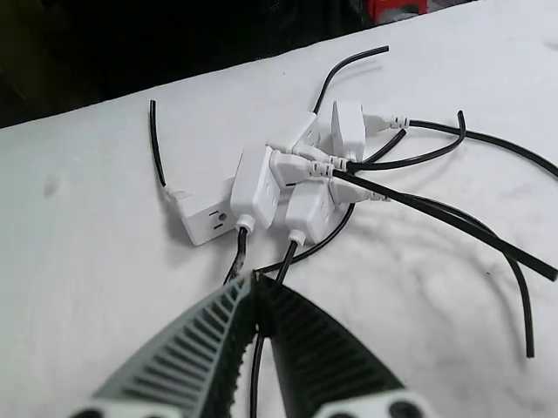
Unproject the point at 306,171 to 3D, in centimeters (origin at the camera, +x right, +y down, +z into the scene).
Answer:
(2.0, -1.9, 22.3)

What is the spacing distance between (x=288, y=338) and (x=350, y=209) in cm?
13.9

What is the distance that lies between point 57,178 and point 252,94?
16.0 centimetres

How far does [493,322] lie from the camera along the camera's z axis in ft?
0.619

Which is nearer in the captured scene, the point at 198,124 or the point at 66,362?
the point at 66,362

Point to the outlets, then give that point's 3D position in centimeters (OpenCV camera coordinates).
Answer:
(209, 218), at (-3.6, 0.8, 23.3)

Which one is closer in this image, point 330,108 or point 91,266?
point 91,266

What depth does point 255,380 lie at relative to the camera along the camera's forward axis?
18.5 centimetres

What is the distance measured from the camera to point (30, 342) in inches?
8.47

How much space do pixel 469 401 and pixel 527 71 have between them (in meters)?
0.231

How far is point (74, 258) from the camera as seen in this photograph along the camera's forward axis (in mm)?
244

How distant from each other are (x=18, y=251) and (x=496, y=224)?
28.8 cm

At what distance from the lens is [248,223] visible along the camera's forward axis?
8.31 inches

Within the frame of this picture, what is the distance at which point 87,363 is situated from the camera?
0.668 feet

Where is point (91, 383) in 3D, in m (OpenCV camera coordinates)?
(-0.089, 0.089, 0.197)

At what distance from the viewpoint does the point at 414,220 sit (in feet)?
0.736

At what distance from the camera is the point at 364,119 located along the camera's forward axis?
10.47 inches
